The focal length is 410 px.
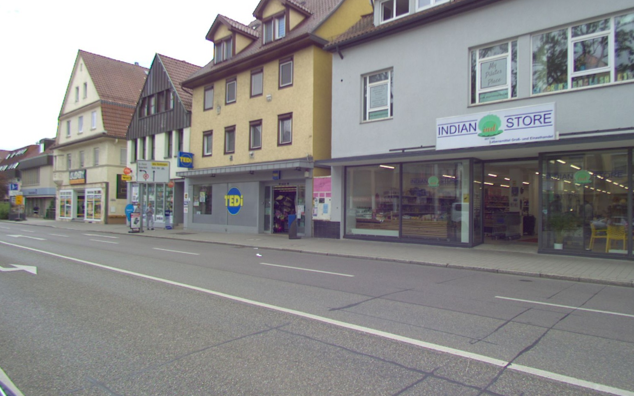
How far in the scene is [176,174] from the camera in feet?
86.5

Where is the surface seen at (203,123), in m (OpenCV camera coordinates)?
(-6.73, -4.33, 24.64)

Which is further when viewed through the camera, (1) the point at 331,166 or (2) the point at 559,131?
(1) the point at 331,166

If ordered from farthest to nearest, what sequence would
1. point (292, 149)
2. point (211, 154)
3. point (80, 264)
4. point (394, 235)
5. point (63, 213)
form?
point (63, 213), point (211, 154), point (292, 149), point (394, 235), point (80, 264)

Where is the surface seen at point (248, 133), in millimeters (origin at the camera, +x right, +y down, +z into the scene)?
(-3546, -3306, 21600)

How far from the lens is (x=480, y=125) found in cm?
1215

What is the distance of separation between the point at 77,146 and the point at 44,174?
78.5ft

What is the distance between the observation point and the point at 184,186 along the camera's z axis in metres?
25.6

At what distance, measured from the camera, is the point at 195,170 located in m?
25.0

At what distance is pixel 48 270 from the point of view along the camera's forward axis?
30.6 ft

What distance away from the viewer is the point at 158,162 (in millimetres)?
23533

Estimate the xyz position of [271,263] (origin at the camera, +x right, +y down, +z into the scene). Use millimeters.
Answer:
(-1147, 1644, 10610)

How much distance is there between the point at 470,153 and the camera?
12640 mm

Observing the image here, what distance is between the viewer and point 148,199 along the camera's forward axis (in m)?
29.3

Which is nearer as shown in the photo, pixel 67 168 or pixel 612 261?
pixel 612 261

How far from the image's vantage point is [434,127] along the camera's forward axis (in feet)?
46.8

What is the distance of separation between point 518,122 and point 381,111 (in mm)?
5668

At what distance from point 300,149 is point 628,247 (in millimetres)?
12665

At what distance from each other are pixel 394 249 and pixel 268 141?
30.8ft

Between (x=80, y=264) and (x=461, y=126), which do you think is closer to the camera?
(x=80, y=264)

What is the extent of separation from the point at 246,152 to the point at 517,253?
1421cm

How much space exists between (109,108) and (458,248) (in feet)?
105

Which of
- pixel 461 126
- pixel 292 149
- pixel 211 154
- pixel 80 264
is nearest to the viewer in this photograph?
pixel 80 264
